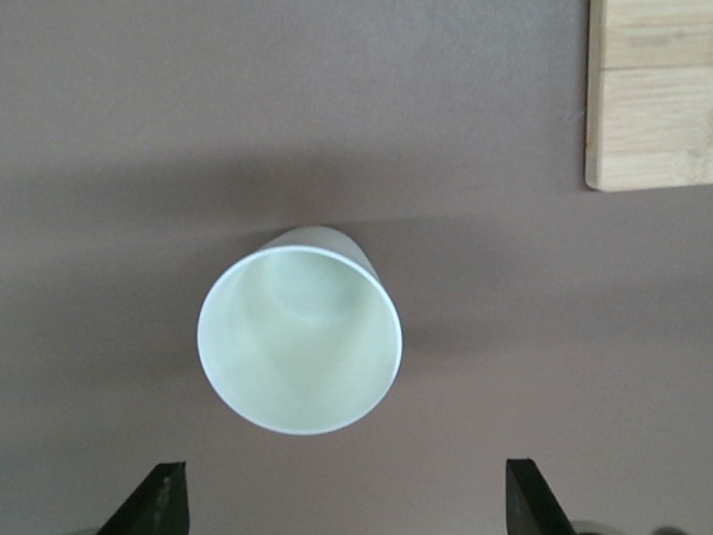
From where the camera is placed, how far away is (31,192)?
26.2 centimetres

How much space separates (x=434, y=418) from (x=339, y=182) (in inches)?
5.55

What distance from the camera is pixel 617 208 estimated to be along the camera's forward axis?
26.7cm

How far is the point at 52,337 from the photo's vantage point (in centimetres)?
28.4

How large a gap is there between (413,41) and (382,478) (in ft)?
0.77

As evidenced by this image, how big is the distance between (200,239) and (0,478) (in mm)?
183

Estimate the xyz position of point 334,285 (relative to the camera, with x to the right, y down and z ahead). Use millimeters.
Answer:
(-11, 9, 272)

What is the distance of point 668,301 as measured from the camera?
0.28 meters

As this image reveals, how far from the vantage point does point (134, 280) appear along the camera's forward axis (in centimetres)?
27.5

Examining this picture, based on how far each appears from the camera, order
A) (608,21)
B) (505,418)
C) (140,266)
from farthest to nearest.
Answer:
1. (505,418)
2. (140,266)
3. (608,21)

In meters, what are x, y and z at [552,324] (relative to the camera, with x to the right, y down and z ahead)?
(0.105, 0.031, 0.284)

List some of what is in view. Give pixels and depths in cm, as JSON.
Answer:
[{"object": "wooden cutting board", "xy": [673, 102], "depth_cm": 24.4}]

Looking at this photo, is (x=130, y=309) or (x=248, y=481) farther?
(x=248, y=481)

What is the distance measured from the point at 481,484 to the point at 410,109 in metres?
0.22

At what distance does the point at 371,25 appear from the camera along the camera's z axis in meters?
0.24

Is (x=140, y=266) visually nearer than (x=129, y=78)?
No

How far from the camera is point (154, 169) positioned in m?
0.26

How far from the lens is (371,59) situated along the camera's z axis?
24.6 centimetres
